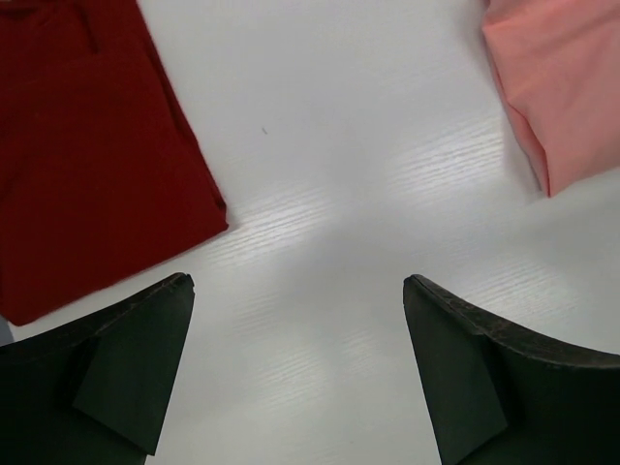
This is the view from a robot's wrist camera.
What's farther from the viewpoint: the point at (462, 446) or the dark red t-shirt at pixel (87, 165)?
Answer: The dark red t-shirt at pixel (87, 165)
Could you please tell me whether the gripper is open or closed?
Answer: It is open.
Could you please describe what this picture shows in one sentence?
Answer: Two dark gripper fingers reach over a smooth white surface, with a dark red piece of folded fabric on the left and a salmon-pink one at the upper right.
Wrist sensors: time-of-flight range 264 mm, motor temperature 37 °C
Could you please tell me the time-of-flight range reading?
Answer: 264 mm
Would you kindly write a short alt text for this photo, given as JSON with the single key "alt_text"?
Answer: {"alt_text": "Dark gripper fingers above a white surface with dark red and pink folded fabrics"}
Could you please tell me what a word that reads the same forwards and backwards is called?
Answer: It is called a palindrome.
The salmon-pink t-shirt at pixel (568, 87) is how far from the camera?
Answer: 310 mm
